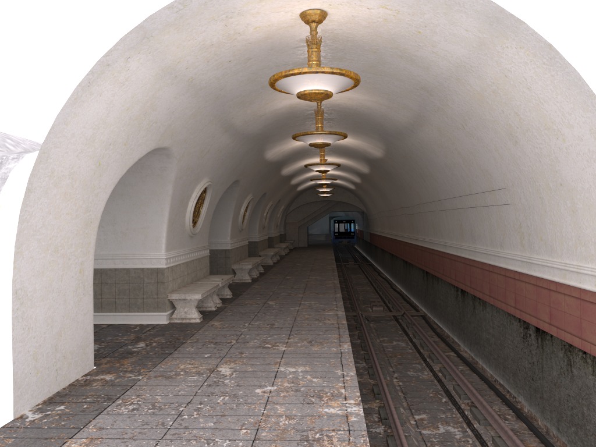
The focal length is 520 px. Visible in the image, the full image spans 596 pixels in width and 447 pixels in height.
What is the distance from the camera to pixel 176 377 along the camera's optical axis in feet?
19.1

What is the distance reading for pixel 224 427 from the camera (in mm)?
4386

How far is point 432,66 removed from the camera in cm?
642

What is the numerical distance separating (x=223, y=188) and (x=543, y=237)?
771 centimetres

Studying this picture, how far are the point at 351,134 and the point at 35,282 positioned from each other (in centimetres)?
935

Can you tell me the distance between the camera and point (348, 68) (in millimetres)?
7615

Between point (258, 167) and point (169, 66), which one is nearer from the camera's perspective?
point (169, 66)

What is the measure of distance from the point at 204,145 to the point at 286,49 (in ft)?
9.38

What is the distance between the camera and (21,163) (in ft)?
22.7

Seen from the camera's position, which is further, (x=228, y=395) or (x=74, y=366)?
(x=74, y=366)

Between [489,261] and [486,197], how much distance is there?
113cm

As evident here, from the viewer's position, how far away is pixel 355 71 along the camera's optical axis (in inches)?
302

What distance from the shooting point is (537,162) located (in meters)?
6.07

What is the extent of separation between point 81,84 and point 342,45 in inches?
132

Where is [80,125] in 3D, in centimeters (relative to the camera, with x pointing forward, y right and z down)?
(505, -213, -96)

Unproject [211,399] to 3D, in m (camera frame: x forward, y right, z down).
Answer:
(5.09, -0.85, 1.73)

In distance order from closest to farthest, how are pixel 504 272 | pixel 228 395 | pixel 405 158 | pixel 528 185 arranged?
pixel 228 395, pixel 528 185, pixel 504 272, pixel 405 158

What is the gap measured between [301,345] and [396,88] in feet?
13.5

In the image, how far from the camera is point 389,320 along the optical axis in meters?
14.8

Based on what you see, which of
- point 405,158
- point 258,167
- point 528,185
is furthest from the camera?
point 258,167

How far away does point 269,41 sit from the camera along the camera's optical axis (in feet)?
20.6

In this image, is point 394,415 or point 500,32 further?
point 394,415

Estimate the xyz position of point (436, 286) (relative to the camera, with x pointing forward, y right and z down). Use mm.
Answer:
(13638, 3668, 1653)
